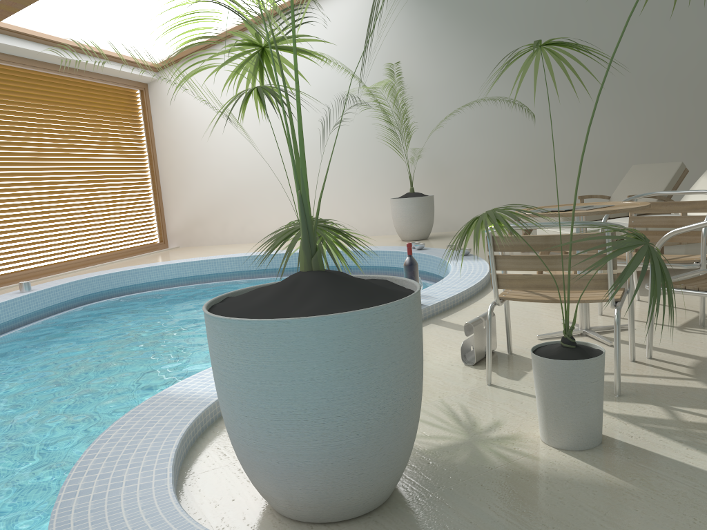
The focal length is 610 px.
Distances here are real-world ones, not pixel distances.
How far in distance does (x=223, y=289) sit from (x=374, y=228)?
3.41 meters

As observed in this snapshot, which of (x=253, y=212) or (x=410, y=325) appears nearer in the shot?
(x=410, y=325)

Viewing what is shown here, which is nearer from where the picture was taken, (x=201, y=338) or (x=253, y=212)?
(x=201, y=338)

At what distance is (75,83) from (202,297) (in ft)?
15.6

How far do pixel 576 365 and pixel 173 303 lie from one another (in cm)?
579

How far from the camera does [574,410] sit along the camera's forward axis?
81.1 inches

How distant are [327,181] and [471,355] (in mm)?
7563

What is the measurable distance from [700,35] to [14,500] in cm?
970

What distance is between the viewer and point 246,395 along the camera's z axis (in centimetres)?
164

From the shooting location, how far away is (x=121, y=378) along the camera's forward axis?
4.28m

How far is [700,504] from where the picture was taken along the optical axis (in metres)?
1.71

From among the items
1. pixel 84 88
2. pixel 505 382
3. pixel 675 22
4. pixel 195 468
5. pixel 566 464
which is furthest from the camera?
pixel 84 88

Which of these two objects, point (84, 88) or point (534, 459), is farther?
point (84, 88)

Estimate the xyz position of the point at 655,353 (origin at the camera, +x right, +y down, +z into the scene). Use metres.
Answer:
(1.50, 0.44, 3.03)

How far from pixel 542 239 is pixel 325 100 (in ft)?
26.7

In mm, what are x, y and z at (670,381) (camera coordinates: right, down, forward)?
(1370, 503, 2650)

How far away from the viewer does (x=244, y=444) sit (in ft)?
5.62

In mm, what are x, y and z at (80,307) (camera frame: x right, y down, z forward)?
(-3265, 508, 7320)

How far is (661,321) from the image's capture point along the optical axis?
11.8ft

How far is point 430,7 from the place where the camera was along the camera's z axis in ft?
31.3

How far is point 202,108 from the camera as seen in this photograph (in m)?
10.9

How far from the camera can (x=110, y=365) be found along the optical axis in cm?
465

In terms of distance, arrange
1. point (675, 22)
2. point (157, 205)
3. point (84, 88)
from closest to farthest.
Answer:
point (675, 22) < point (84, 88) < point (157, 205)
